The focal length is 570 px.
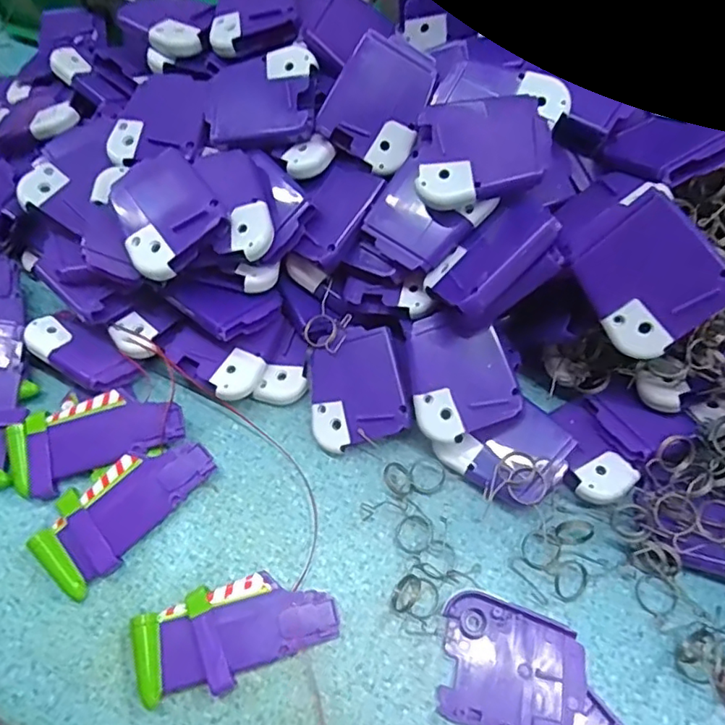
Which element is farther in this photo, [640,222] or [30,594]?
[30,594]

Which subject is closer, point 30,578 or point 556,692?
point 556,692

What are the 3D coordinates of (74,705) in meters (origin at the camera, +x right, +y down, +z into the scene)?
(-0.126, 0.151, 0.252)

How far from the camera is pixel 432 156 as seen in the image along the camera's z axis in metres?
0.273

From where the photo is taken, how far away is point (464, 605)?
266 mm

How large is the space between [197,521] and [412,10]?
11.47 inches

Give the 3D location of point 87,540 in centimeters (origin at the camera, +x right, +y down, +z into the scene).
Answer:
(-13.4, 8.7, 27.9)

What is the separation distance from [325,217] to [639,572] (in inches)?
9.24

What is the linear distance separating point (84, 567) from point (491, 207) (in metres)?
0.264

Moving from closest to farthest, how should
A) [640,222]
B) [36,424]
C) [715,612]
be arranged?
[640,222], [715,612], [36,424]

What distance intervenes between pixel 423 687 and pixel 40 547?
19.0 cm

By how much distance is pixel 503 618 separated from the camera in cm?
26.3

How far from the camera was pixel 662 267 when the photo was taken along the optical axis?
24.2 cm

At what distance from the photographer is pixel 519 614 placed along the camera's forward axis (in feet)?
0.864

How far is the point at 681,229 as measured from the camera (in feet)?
0.775

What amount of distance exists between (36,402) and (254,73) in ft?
0.718

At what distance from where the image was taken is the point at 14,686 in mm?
256

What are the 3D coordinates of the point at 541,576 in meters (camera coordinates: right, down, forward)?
(0.086, 0.102, 0.275)

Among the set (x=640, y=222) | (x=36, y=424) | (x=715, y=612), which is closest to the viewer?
(x=640, y=222)

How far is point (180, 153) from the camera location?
305 mm

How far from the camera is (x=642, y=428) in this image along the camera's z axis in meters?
0.278

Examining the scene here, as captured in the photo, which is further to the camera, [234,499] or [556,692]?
[234,499]

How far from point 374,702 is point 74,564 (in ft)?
0.508
